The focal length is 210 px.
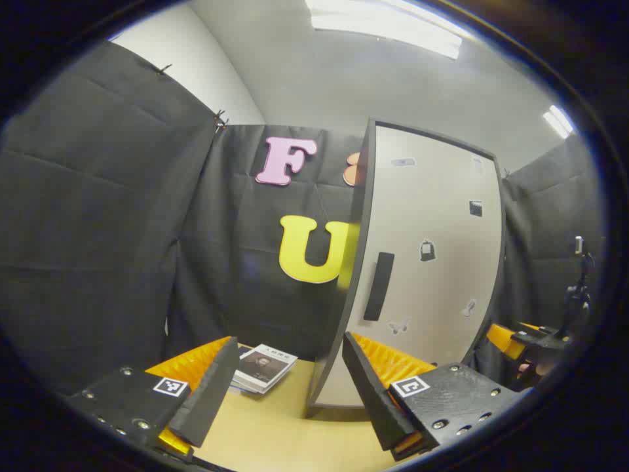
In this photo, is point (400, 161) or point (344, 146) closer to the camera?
point (400, 161)

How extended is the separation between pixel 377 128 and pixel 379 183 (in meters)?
0.191

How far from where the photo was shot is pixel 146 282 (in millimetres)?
773

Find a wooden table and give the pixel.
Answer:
[278, 432]

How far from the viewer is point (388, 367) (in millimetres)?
87

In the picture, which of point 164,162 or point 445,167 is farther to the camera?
point 164,162

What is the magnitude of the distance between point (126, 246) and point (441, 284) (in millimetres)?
1349

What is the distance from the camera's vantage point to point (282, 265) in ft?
3.115

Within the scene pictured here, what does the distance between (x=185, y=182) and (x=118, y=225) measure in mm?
477

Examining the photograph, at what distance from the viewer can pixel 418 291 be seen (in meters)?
0.410

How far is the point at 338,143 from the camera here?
109.2 cm

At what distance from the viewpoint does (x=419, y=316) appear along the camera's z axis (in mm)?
401

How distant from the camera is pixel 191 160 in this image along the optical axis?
0.928 metres

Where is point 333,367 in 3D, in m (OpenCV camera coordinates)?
(0.054, 0.349, 0.401)

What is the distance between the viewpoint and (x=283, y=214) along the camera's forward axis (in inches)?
39.59

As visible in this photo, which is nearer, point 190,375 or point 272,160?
point 190,375

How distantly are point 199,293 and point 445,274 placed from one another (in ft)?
3.447

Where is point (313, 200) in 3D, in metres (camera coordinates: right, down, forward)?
(-0.003, -0.198, 1.031)
